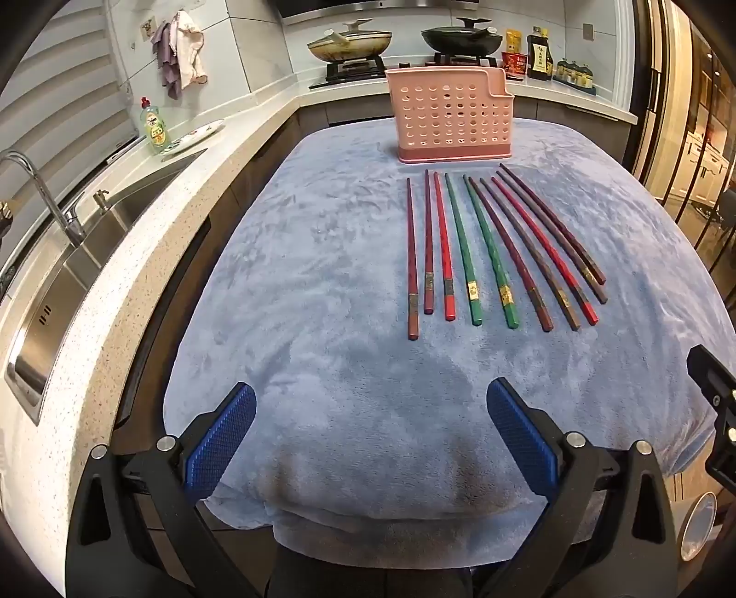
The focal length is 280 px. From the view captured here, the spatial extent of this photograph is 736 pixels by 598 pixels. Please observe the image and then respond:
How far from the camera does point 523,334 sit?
19.2 centimetres

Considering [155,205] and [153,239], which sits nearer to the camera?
[153,239]

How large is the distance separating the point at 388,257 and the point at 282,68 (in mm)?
1219

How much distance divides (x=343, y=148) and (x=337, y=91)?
0.41 meters

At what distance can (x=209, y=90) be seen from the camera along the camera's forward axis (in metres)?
0.63

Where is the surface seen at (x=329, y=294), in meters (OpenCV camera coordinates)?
(-0.035, -0.004, 0.249)

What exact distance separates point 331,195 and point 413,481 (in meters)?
0.34

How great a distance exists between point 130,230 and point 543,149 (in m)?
0.68

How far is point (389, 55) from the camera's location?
963 millimetres

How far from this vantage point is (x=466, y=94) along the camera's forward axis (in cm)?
29.6

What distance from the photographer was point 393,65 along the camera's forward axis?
994 mm

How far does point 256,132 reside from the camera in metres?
0.46

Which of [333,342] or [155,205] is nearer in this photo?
[333,342]

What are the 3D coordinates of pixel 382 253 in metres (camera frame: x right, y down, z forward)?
(0.013, -0.044, 0.271)

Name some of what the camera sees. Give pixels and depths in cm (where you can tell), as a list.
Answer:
- pink perforated utensil holder (451, 117): 32.7 cm
- blue cloth (322, 276): 26.4 cm
- speckled counter (152, 258): 23.2 cm
- sink (69, 276)

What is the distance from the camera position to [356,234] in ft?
0.97

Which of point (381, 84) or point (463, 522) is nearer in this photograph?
point (463, 522)

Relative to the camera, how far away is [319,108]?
732 millimetres
